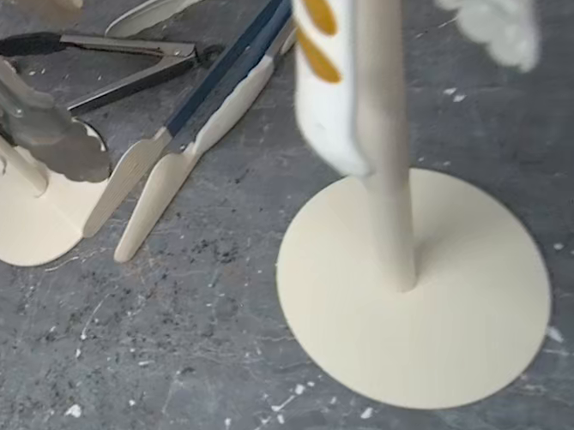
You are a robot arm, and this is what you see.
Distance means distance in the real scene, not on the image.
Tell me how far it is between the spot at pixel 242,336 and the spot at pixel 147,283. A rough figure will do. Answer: Around 8 centimetres.
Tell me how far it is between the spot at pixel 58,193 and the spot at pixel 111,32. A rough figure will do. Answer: Around 17 centimetres.
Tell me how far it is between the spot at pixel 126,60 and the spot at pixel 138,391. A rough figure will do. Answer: Around 28 centimetres.
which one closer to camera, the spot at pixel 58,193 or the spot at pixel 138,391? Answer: The spot at pixel 138,391.
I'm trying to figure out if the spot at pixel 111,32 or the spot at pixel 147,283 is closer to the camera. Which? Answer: The spot at pixel 147,283.
